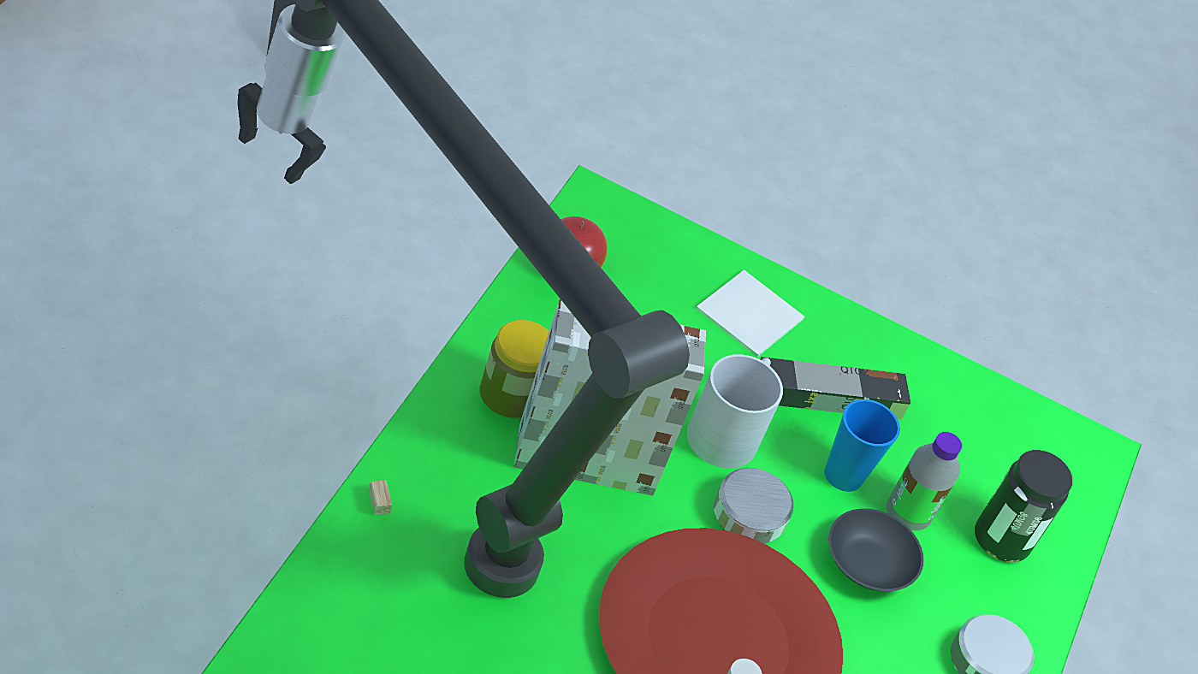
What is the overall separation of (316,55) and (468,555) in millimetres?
549

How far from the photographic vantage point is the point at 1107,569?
3493mm

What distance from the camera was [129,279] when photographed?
11.218 ft

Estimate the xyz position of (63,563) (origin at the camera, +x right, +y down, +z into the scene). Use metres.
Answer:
(-0.809, 0.342, 3.028)

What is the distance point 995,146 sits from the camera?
13.727 ft

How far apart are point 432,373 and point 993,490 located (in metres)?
0.670

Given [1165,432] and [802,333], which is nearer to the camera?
[802,333]

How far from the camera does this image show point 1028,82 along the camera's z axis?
4354 mm

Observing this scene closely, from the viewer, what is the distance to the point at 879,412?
2262 millimetres

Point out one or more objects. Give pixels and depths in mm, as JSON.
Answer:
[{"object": "bowl", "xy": [875, 550], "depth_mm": 2241}, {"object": "jar", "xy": [513, 367], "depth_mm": 2187}]

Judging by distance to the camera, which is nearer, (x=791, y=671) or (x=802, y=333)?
(x=791, y=671)

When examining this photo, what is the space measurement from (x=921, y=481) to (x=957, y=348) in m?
1.585

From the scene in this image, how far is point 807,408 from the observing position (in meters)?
2.361

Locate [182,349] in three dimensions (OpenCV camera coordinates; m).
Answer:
(-0.695, 0.021, 3.346)

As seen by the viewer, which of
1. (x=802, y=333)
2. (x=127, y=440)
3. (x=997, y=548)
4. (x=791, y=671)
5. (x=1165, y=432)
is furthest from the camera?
(x=1165, y=432)

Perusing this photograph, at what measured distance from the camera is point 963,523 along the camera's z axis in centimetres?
230.1

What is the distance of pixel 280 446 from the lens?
3.261 meters

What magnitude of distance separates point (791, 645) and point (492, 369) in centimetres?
44.1
